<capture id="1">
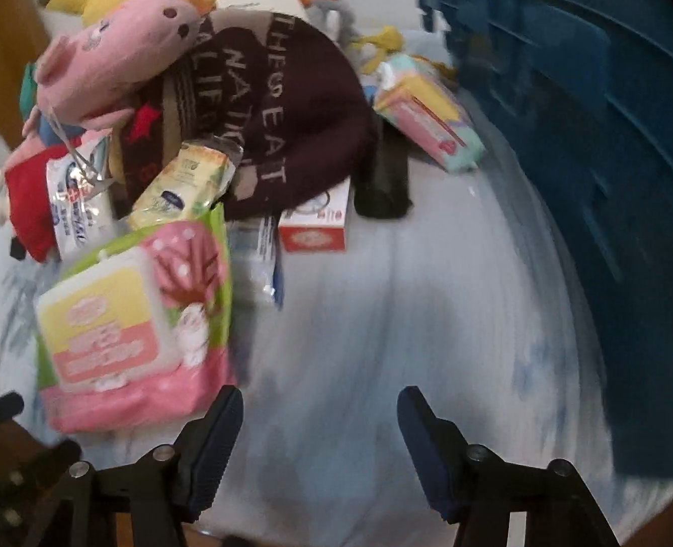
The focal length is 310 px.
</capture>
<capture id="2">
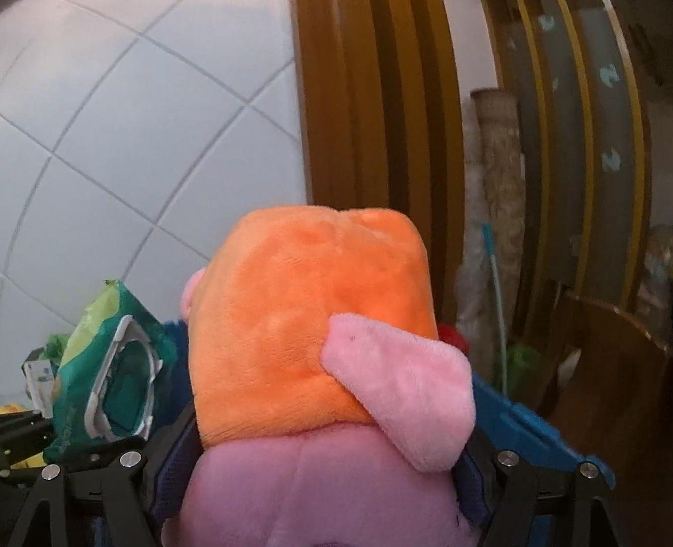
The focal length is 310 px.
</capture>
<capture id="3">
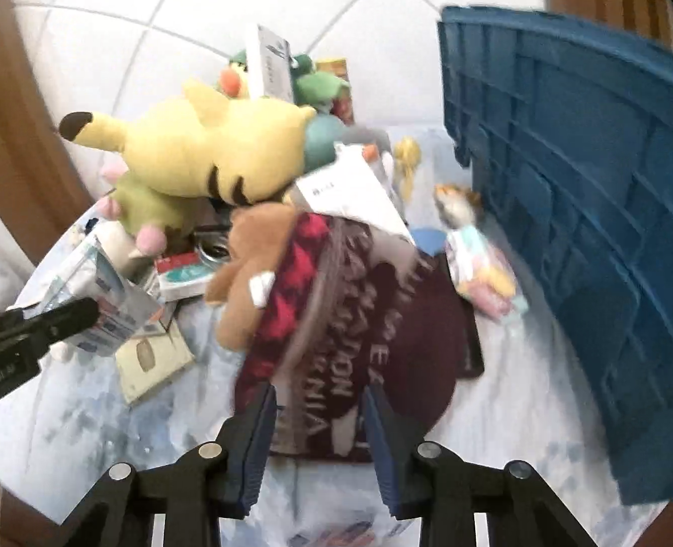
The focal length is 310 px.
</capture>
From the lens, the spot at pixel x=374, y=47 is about 0.606 m away.
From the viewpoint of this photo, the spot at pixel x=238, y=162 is 0.284 m away.
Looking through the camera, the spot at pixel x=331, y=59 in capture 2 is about 0.677 m away.
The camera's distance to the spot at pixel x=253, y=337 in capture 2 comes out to 0.084 m.
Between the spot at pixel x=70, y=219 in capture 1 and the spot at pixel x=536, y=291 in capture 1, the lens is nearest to the spot at pixel x=536, y=291 in capture 1.
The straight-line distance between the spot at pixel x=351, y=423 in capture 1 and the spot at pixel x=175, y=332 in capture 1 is 0.092 m.
